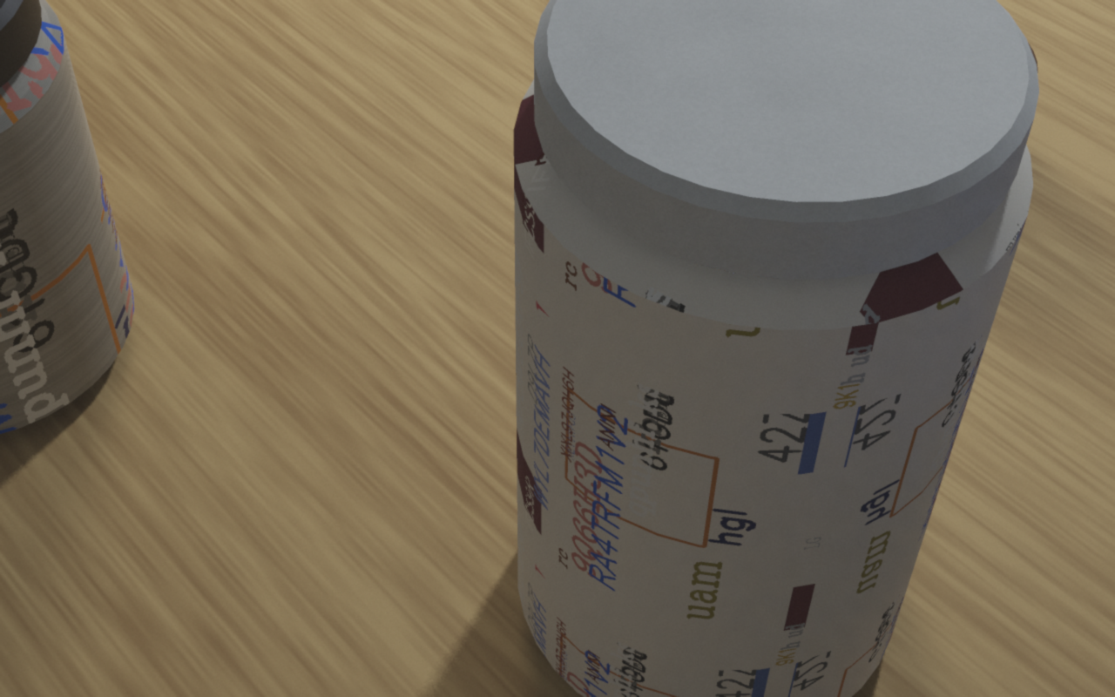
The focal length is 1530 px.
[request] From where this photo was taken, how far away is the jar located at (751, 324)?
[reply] 0.222 meters
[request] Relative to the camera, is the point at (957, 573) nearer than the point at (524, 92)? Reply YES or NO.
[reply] YES
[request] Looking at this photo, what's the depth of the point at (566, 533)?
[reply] 0.284 meters
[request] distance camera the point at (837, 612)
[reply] 0.284 meters
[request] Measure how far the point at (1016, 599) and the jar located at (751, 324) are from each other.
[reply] 0.155 meters
